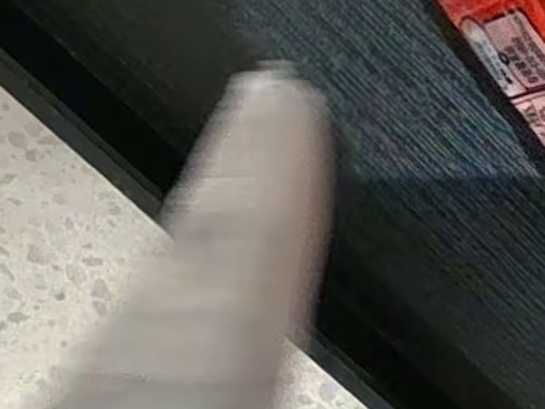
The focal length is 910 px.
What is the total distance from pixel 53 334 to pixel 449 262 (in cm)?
7.2

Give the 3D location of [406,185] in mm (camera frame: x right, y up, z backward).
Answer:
(22, 3, -144)

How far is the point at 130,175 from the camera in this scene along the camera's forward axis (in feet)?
0.460

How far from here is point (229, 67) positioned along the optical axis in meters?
0.144

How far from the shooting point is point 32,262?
0.168m

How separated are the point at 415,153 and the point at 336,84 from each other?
0.053ft

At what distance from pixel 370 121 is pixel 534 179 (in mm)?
28

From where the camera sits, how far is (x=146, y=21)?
0.473 ft

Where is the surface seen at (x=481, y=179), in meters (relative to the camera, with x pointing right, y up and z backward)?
(0.033, 0.004, -0.141)

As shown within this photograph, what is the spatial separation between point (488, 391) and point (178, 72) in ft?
0.240

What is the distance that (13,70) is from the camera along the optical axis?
0.140 meters

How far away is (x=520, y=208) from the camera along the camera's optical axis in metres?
0.141

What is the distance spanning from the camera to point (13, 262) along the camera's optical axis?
0.554 feet

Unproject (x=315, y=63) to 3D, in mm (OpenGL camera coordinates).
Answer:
(7, 22, -141)

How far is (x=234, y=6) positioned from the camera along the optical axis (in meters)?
0.141

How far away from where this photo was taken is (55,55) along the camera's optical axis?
146mm
